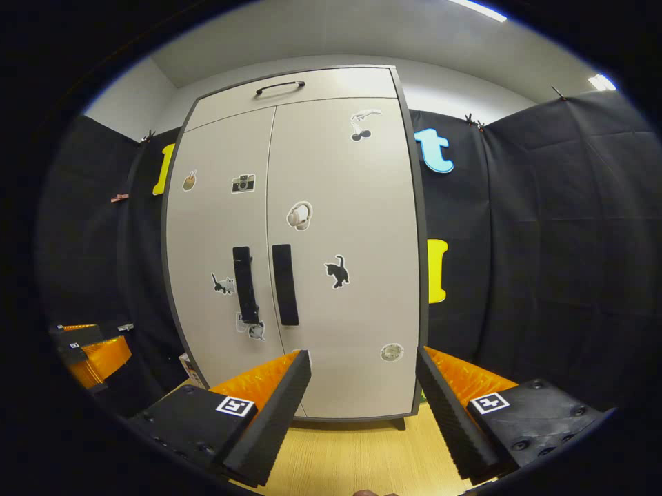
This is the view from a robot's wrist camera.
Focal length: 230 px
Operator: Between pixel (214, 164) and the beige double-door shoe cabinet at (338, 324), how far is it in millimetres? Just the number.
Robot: 436
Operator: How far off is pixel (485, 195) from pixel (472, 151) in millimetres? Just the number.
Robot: 258
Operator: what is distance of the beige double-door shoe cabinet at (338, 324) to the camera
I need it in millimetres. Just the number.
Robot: 364
